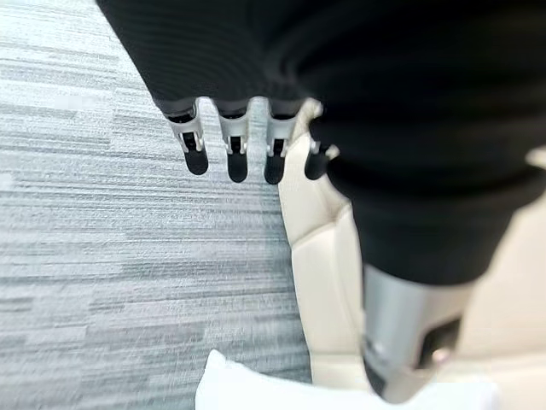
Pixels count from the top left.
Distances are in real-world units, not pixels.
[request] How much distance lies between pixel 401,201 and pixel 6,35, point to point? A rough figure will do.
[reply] Roughly 93 cm
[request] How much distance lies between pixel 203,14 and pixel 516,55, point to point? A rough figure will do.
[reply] Roughly 6 cm
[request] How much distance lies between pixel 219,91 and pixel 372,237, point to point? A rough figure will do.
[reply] Roughly 6 cm
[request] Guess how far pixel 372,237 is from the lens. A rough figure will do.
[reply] Roughly 6 cm
